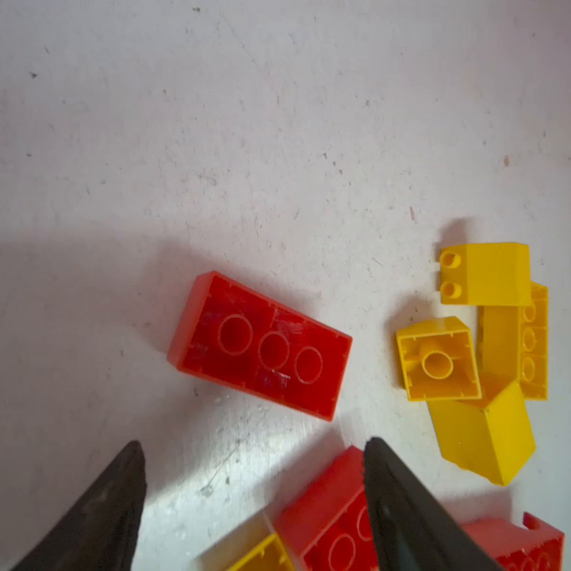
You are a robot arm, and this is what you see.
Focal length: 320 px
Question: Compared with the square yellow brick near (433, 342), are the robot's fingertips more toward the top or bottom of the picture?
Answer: bottom

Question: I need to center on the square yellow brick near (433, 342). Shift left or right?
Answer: right

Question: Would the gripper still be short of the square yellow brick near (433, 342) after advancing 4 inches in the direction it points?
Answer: no

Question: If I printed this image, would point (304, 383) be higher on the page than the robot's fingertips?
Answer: yes

